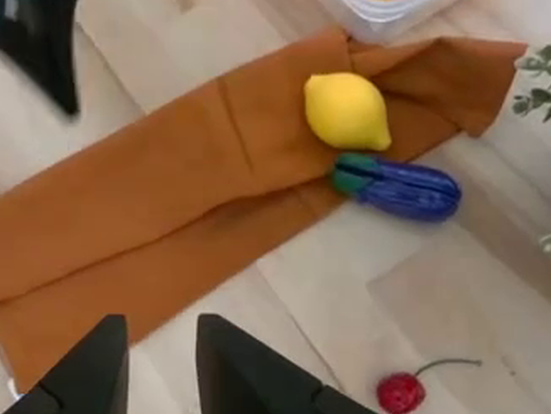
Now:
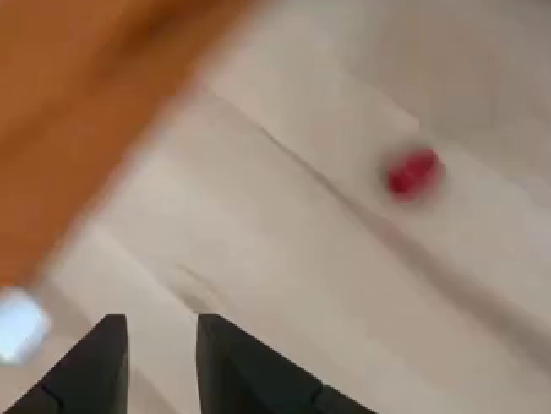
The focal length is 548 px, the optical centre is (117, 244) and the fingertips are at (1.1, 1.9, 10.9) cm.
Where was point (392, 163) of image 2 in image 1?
[386, 375]
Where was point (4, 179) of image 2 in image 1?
[77, 290]
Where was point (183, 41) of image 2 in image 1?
[251, 229]
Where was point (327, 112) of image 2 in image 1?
[345, 318]
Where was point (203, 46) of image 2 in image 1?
[265, 237]
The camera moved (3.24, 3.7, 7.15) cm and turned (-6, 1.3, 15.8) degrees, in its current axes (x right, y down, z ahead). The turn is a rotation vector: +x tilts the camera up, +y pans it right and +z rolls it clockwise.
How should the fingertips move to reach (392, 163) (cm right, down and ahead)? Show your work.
Match in image 1: (386, 375)
Lens distortion: small
With the camera's turn undone = (386, 375) rotated by (6, -1.3, -15.8) degrees = (385, 241)
Disparity in y = 241 - 163 = 78 px
Pixels from centre = 241 - 244 = -3 px
Depth = (focal length * move down - pixels from centre * move ahead) / disparity = (548 * 3.7 - (-3) * 7.15) / 78 = (2027.6 - (-21.45)) / 78 = 2049.05 / 78 = 26.3 cm
Right of the camera = (x - centre x) * depth / focal length = (392 - 117) * 26.3 / 548 = 13.2 cm
Down from the camera = (y - centre y) * depth / focal length = (163 - 244) * 26.3 / 548 = -3.9 cm
Offset = (right, down, depth) - fingertips = (13.2, -3.9, 26.3) - (1.1, 1.9, 10.9) = (12.1, -5.8, 15.4) cm
Would closing now pinch that exact spot? no
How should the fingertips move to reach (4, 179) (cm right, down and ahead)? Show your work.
Match in image 1: (77, 290)
Lens distortion: small
With the camera's turn undone = (77, 290) rotated by (6, -1.3, -15.8) degrees = (71, 244)
Disparity in x = 71 - 4 = 67 px
Pixels from centre = 71 - 117 = -46 px
Depth = (focal length * move right - pixels from centre * move ahead) / disparity = (548 * 3.24 - (-46) * 7.15) / 67 = (1775.52 - (-328.9)) / 67 = 2104.42 / 67 = 31.4 cm
Right of the camera = (x - centre x) * depth / focal length = (4 - 117) * 31.4 / 548 = -6.5 cm
Down from the camera = (y - centre y) * depth / focal length = (179 - 244) * 31.4 / 548 = -3.7 cm
Offset = (right, down, depth) - fingertips = (-6.5, -3.7, 31.4) - (1.1, 1.9, 10.9) = (-7.6, -5.6, 20.5) cm
Would closing now pinch that exact spot? no
